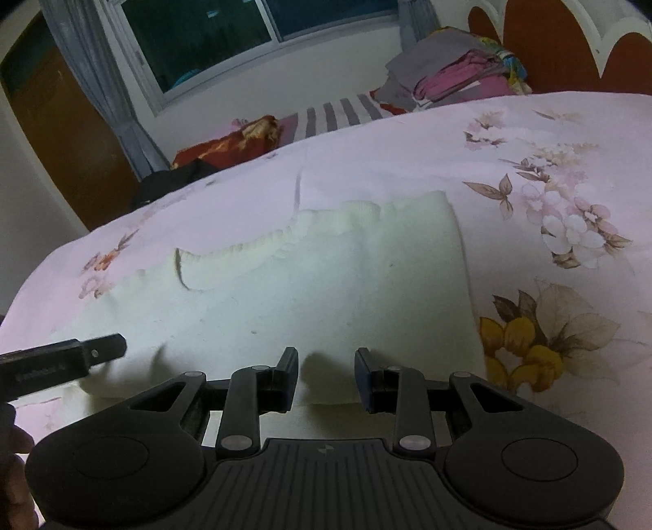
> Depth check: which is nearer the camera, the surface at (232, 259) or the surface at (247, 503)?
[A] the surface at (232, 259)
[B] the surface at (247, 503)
B
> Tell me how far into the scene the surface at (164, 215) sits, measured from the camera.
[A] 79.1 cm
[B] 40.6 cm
B
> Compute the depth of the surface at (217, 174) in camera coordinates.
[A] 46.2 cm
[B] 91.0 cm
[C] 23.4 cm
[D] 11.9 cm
A
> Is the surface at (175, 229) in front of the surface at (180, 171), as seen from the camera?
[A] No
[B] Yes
B
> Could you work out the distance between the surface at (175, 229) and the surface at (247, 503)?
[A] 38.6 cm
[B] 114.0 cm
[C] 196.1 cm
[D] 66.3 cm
A
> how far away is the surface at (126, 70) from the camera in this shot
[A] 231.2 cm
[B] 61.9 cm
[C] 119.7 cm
C
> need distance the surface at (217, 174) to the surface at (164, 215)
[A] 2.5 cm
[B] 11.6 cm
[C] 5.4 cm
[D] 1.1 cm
B
